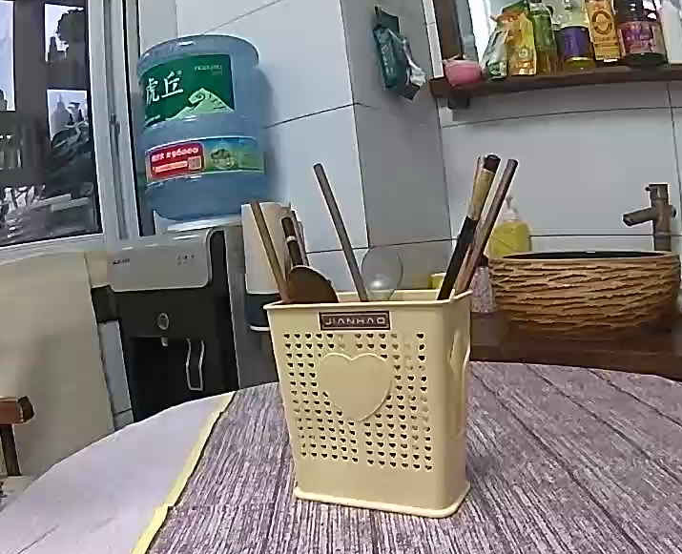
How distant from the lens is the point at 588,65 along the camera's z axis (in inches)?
46.51

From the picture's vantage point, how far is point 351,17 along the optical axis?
3.850 ft

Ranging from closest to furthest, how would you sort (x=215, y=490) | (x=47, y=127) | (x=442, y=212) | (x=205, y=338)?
(x=215, y=490), (x=205, y=338), (x=47, y=127), (x=442, y=212)

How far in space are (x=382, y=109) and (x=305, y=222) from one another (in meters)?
0.302

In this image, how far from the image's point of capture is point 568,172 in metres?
1.312

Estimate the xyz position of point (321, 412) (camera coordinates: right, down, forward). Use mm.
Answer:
(-14, 98, 419)

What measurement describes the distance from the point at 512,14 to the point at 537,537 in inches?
49.43

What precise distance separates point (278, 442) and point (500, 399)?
0.877 ft

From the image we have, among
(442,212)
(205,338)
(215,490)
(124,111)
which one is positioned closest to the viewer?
(215,490)

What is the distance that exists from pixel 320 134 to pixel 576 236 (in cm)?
63.1

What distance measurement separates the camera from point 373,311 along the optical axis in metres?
0.389

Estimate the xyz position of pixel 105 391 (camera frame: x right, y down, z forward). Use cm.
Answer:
(-51.3, 23.4, 118.9)

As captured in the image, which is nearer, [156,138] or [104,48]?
[156,138]

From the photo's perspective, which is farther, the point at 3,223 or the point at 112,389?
the point at 112,389

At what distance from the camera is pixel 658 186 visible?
1.120 m

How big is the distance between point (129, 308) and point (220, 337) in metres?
0.255

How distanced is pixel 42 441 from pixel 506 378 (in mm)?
896

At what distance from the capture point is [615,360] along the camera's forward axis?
2.806ft

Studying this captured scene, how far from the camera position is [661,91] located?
3.814 feet

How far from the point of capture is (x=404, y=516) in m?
0.391

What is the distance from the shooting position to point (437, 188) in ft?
4.723

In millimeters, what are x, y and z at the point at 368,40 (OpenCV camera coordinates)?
(62, -527, 1224)

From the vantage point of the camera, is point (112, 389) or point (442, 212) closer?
point (112, 389)
